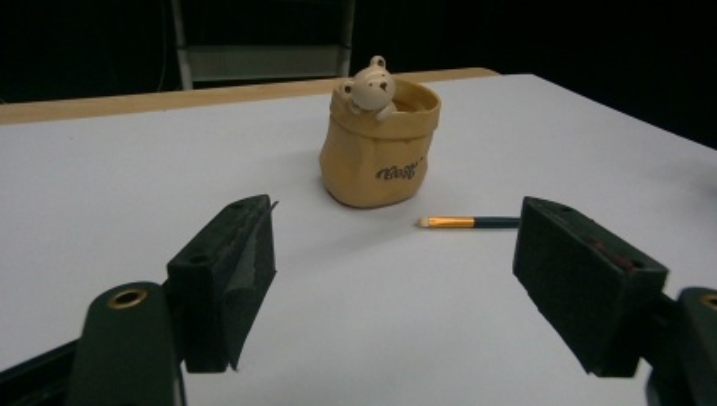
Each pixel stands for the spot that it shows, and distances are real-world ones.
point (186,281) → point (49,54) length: 1684 millimetres
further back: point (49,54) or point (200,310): Point (49,54)
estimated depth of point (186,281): 67 millimetres
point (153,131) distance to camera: 331 millimetres
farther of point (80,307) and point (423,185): Point (423,185)
